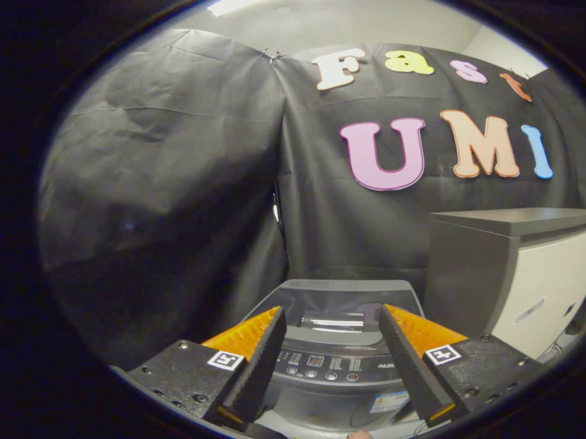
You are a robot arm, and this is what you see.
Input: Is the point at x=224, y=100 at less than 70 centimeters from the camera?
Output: Yes
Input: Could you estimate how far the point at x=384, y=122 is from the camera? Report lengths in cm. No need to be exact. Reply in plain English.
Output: Looks like 34 centimeters.
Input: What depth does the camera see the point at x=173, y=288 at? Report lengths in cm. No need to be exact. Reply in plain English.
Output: Roughly 29 centimeters.
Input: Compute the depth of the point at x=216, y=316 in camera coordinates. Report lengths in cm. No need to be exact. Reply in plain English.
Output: Estimated at 34 centimeters.
